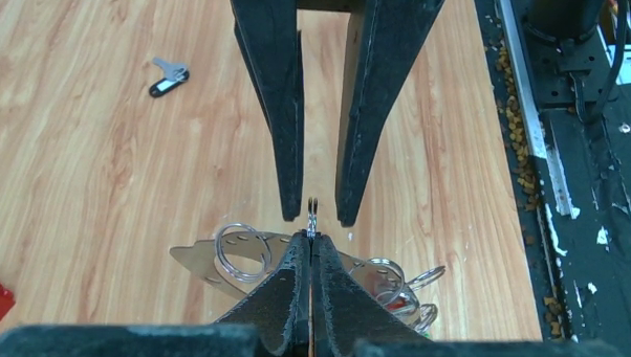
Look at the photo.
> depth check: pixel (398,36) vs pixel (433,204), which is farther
Pixel (433,204) is the farther one.
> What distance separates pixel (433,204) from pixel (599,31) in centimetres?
25.4 cm or so.
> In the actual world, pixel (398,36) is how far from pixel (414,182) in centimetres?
29.1 cm or so.
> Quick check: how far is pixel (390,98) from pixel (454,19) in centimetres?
That's roughly 41.2 cm.
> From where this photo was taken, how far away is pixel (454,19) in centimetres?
Roughly 48.7 cm.
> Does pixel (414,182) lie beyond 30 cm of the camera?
yes
